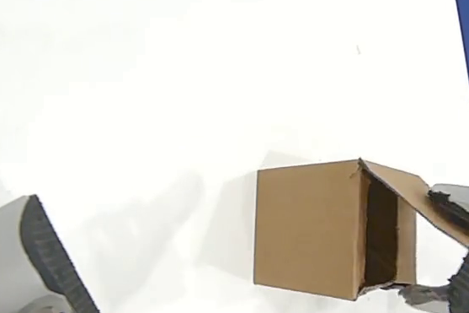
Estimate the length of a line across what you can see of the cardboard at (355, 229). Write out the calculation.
Real size ≈ 13.0 cm
Endpoints: (255, 229), (466, 229)
Size in pixels = 466 - 255 = 211 px
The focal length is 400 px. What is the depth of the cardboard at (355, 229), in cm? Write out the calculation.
Depth = focal length × real size / size in pixels = 400 × 13.0 / 211 = 24.6 cm
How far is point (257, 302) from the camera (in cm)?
28.3
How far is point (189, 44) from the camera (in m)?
0.24
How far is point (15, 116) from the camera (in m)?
0.17
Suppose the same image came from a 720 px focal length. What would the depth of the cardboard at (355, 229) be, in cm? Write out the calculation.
Depth = focal length × real size / size in pixels = 720 × 13.0 / 211 = 44.4 cm
